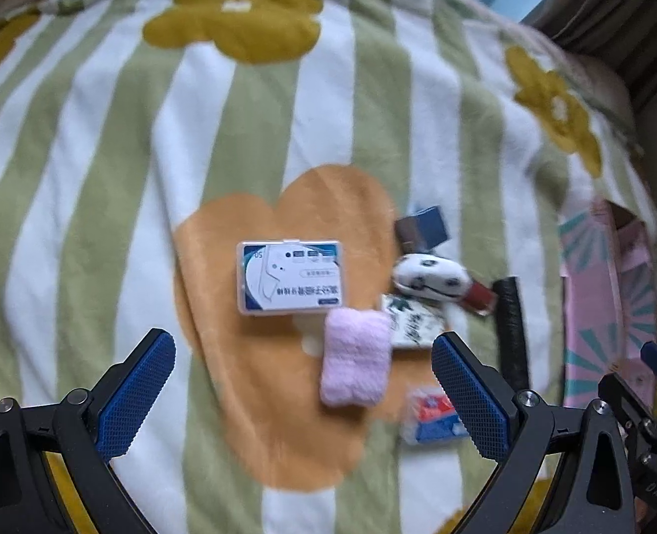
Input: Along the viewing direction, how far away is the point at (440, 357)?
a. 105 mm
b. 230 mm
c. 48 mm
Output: a
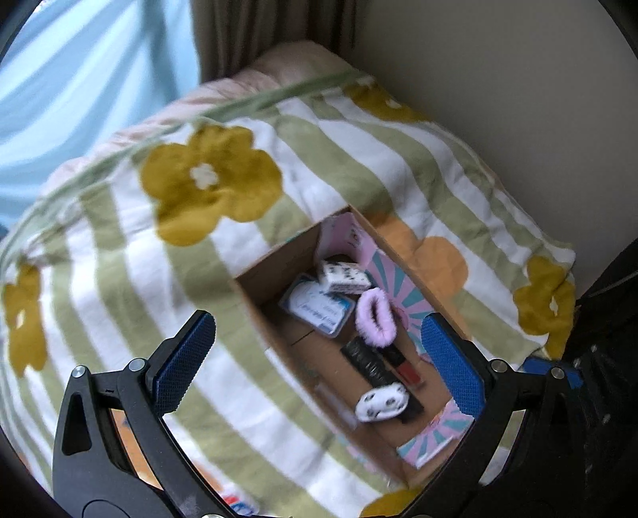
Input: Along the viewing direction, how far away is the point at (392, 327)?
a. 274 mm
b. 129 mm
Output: a
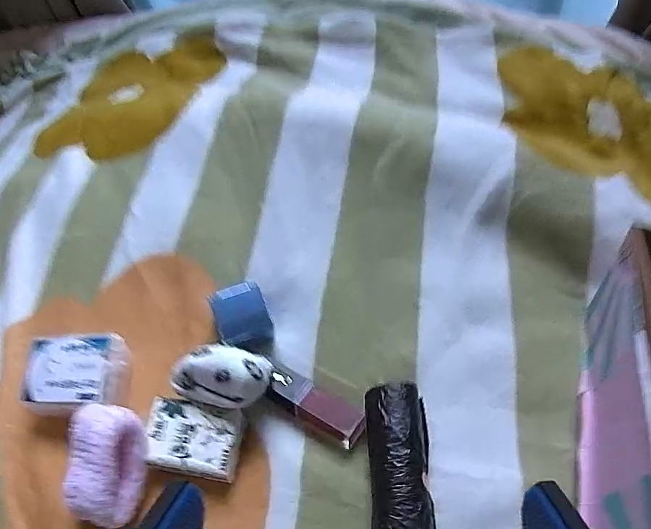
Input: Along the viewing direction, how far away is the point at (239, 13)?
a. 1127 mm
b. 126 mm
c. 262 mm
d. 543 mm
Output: d
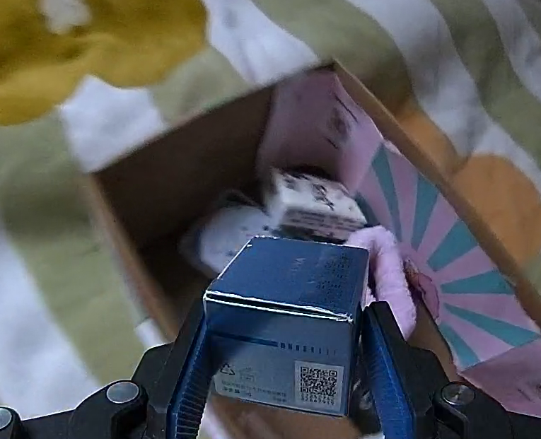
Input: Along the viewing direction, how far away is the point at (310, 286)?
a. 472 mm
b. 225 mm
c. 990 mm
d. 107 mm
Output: d
